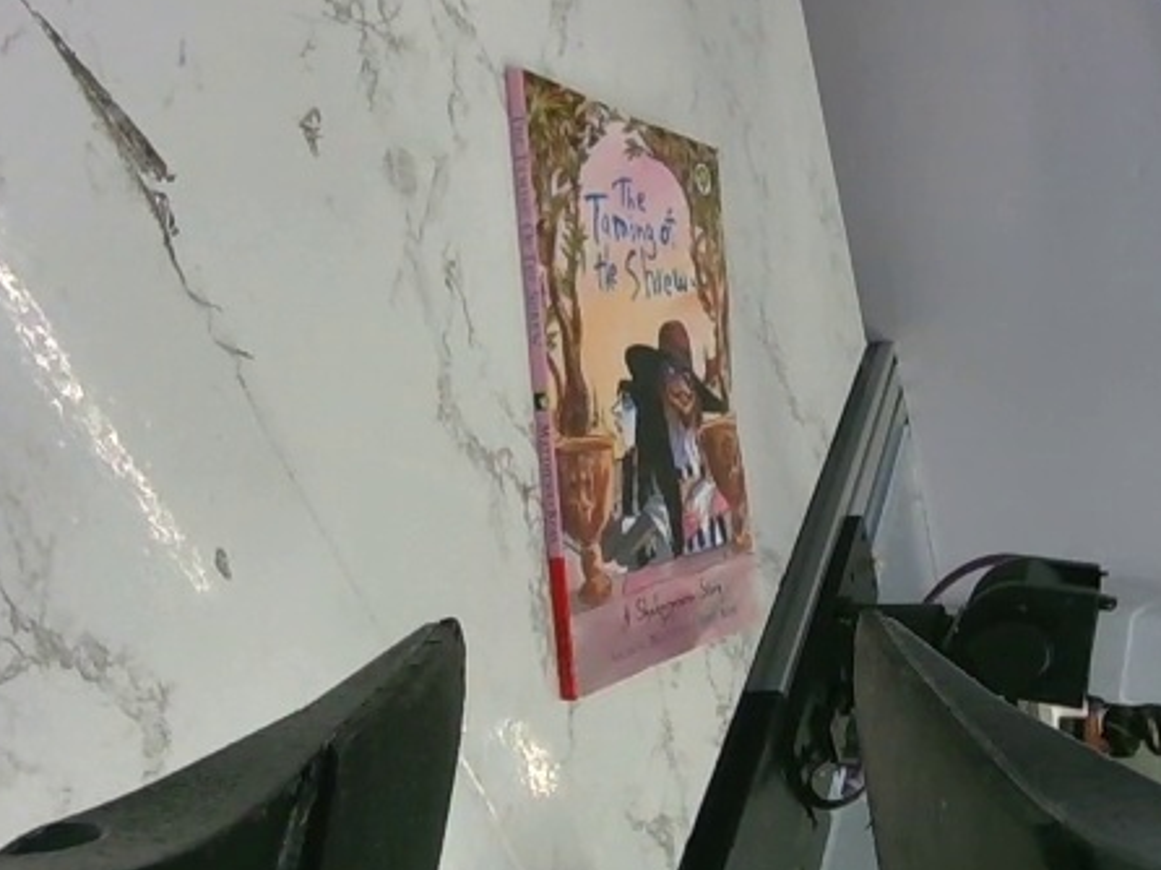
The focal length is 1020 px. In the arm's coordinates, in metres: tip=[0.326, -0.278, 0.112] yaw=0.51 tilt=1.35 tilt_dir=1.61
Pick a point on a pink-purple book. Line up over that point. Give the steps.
Pink-purple book: pixel (633, 381)
Where the gripper would land: (175, 657)
Offset right in the picture ≈ 0.173 m
Offset up in the picture ≈ 0.103 m
Picture right, in the arm's axes = (cos(yaw), sin(yaw)) = (cos(0.51), sin(0.51)) = (0.873, 0.488)
Picture up, in the arm's axes = (-sin(yaw), cos(yaw)) = (-0.488, 0.873)
Move = offset right × picture right + offset up × picture up = 0.173 × (0.873, 0.488) + 0.103 × (-0.488, 0.873) = (0.101, 0.174) m
Target = tip + move = (0.326, -0.278) + (0.101, 0.174) = (0.427, -0.104) m
Length of the move = √(0.101² + 0.174²) = 0.201 m
Already lined up (within 0.02 m)? 0.201 ≥ 0.02, so no
